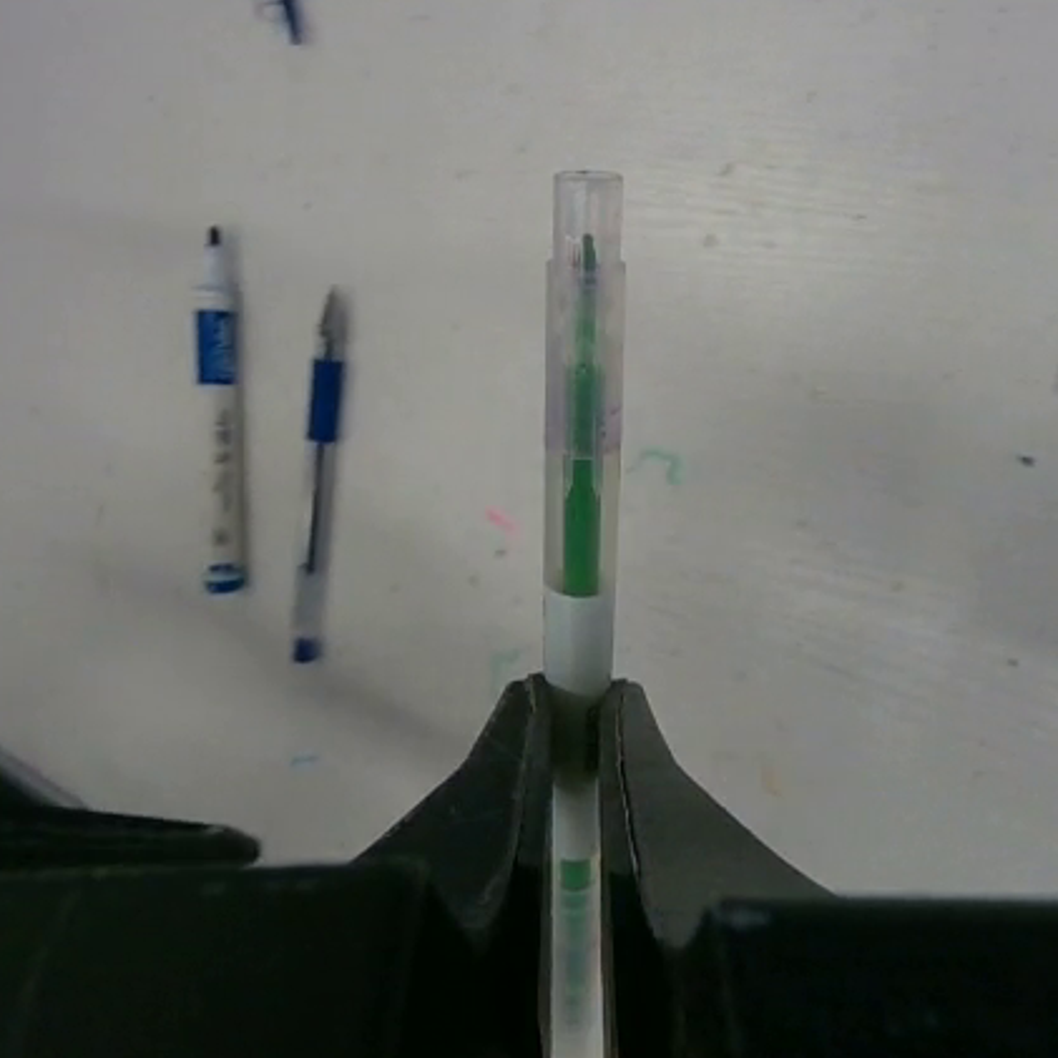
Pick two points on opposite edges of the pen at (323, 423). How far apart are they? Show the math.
True size ~ 13.7 cm
Opposite edges: (304, 662), (335, 289)
Size in the image = sqrt((335 - 304)**2 + (662 - 289)**2) = 374 px
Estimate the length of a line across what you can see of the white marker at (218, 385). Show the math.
True size ~ 13.6 cm
Opposite edges: (213, 229), (226, 591)
Size in the image = sqrt((226 - 213)**2 + (591 - 229)**2) = 362 px
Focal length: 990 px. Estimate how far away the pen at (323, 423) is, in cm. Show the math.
Distance = focal length * true size / size in the image = 990 * 13.7 / 374 = 36.3 cm
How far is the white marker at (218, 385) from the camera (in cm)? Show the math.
Distance = focal length * true size / size in the image = 990 * 13.6 / 362 = 37.2 cm
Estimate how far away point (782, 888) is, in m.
0.075
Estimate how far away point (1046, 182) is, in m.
0.220
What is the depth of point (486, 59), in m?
0.299
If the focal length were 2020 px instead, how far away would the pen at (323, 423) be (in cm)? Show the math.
Distance = focal length * true size / size in the image = 2020 * 13.7 / 374 = 74.0 cm
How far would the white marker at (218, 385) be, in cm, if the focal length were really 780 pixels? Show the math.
Distance = focal length * true size / size in the image = 780 * 13.6 / 362 = 29.3 cm
